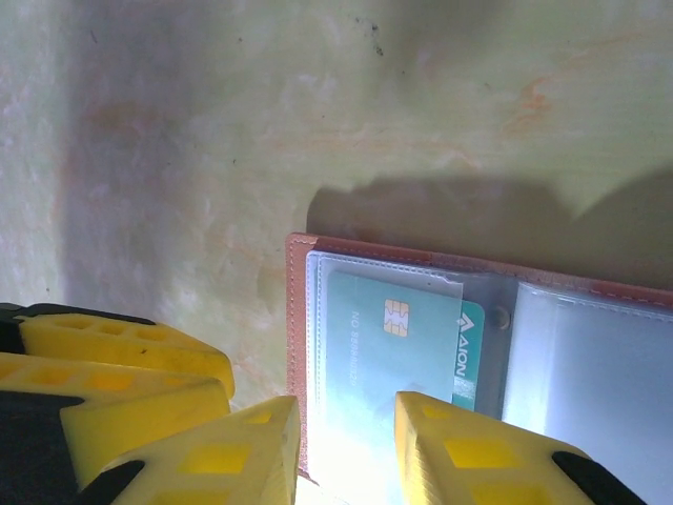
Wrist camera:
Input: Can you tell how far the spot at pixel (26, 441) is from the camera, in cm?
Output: Roughly 7.8 centimeters from the viewpoint.
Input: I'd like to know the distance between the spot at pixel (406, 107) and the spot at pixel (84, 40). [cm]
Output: Just about 21.8 centimeters.
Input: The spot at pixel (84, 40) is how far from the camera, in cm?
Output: The camera is 23.7 centimeters from the spot at pixel (84, 40).
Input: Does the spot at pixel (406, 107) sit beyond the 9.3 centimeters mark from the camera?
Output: yes
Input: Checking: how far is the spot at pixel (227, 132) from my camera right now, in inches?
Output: Roughly 6.9 inches.
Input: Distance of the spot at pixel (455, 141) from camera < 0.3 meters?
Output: yes
